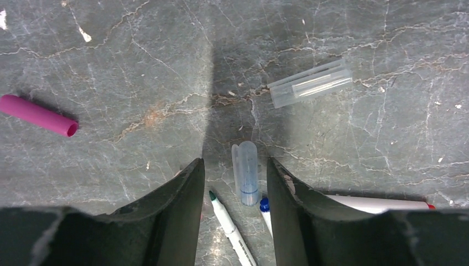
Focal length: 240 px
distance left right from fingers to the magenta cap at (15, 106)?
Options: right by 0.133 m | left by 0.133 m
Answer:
left by 0.133 m
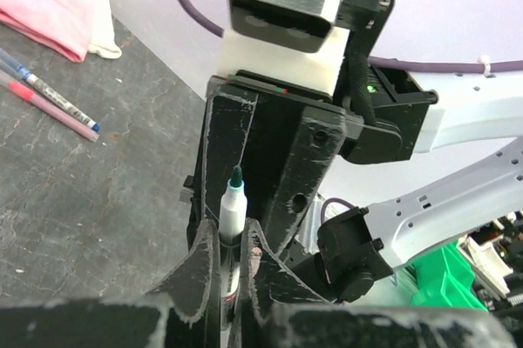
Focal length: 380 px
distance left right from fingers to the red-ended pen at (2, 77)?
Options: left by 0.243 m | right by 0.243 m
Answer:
left by 0.243 m
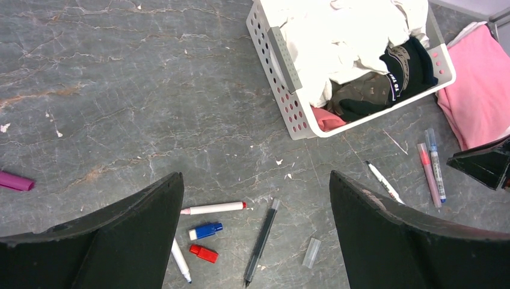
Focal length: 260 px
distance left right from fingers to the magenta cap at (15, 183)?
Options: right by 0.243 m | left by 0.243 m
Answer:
left by 0.243 m
